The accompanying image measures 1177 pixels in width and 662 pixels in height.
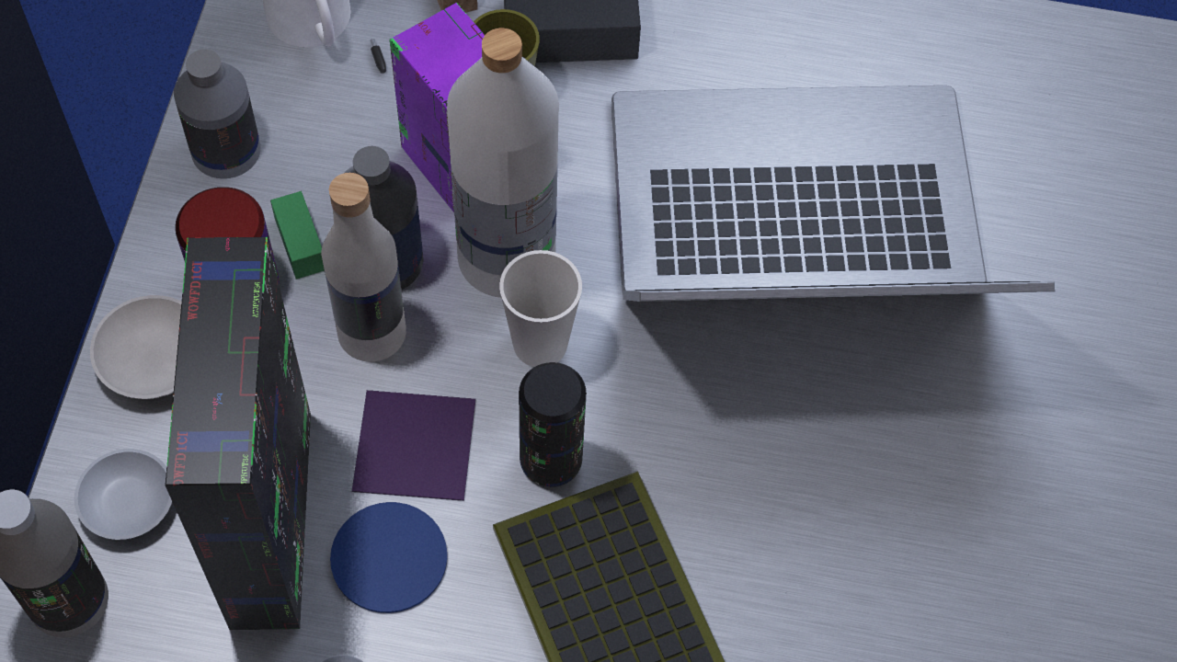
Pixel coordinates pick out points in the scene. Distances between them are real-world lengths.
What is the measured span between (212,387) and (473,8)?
25.35 inches

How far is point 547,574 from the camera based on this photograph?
1.484m

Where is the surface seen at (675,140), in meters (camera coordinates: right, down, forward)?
(0.080, -0.176, 1.693)

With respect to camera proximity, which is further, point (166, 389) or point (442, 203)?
point (442, 203)

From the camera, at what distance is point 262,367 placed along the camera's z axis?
1275 mm

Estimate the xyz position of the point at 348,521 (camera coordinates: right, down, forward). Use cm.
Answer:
(-19.8, 15.8, 151.4)

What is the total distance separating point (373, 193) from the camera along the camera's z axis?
1.508m

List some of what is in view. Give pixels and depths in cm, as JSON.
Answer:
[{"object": "bowl", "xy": [122, 494], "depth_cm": 152.0}, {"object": "can", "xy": [552, 424], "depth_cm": 142.5}]

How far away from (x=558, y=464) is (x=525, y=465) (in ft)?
0.126

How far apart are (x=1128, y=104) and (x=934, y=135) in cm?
19.8

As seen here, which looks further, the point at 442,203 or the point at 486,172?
the point at 442,203

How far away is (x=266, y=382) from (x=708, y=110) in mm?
589

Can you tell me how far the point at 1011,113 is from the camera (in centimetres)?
173.2

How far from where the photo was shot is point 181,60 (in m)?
2.789

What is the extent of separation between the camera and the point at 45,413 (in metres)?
2.469

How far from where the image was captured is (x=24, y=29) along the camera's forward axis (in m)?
2.170

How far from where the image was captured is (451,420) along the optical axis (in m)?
1.562

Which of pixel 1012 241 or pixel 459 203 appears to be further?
pixel 1012 241
